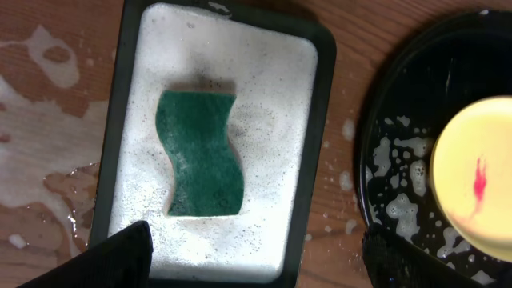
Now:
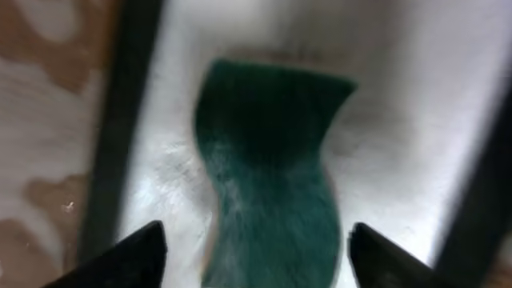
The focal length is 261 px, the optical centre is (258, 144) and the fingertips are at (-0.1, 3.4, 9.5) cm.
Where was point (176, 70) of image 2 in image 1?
[143, 98]
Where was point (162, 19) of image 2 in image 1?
[134, 72]
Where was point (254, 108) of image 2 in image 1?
[186, 113]
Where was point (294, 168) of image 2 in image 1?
[211, 141]
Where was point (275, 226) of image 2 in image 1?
[205, 173]
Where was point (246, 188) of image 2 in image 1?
[188, 155]
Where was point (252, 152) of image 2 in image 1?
[188, 134]
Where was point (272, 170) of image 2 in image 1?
[199, 143]
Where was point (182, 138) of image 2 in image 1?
[149, 135]
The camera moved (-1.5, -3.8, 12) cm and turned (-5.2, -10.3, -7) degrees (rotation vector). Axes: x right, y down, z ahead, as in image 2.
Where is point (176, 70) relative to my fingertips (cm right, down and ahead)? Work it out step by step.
Match in image 1: (143, 98)
Lens distortion: small, but the shift is too small to rely on once the turn is undone
Depth ≈ 13.1 cm
Right of the camera = (x − centre x) × depth / focal length = (176 − 258) × 13.1 / 261 = -4.1 cm
Down from the camera = (y − centre y) × depth / focal length = (70 − 144) × 13.1 / 261 = -3.7 cm
Offset = (right, down, depth) − fingertips = (-4.1, -3.7, 13.1) − (-0.1, 3.4, 9.5) = (-4.0, -7.1, 3.6) cm
Is that point where the fingertips would close? no
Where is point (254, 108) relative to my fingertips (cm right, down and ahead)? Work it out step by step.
Match in image 1: (186, 113)
Lens distortion: small
With the camera's turn undone = (186, 113) rotated by (5.2, 10.3, 7) degrees = (239, 84)
Disparity in y = 84 − 108 = -24 px
Pixels from centre = 84 − 144 = -60 px
Depth = (focal length × move down − pixels from centre × move ahead) / disparity = (261 × (-3.8) − (-60) × 12) / (-24) = (-991.8 − (-720)) / (-24) = -271.8 / (-24) = 11.3 cm
Right of the camera = (x − centre x) × depth / focal length = (254 − 258) × 11.3 / 261 = -0.2 cm
Down from the camera = (y − centre y) × depth / focal length = (108 − 144) × 11.3 / 261 = -1.6 cm
Offset = (right, down, depth) − fingertips = (-0.2, -1.6, 11.3) − (-0.1, 3.4, 9.5) = (-0.1, -5.0, 1.8) cm
Is that point where the fingertips would close? no
